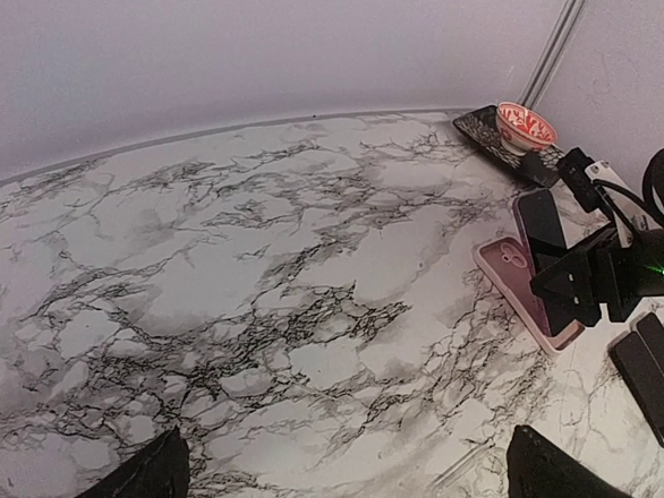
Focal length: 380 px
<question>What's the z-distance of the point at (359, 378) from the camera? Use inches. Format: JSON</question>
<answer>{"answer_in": 11.6}</answer>
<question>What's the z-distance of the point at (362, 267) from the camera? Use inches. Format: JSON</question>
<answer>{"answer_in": 14.6}</answer>
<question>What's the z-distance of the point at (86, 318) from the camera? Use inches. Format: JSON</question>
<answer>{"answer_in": 11.0}</answer>
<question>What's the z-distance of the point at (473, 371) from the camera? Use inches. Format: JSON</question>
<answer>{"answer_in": 12.4}</answer>
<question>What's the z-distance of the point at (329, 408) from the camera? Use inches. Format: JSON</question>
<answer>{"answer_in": 10.8}</answer>
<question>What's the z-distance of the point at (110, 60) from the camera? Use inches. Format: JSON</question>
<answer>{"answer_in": 14.3}</answer>
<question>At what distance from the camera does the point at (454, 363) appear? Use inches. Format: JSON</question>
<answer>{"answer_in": 12.5}</answer>
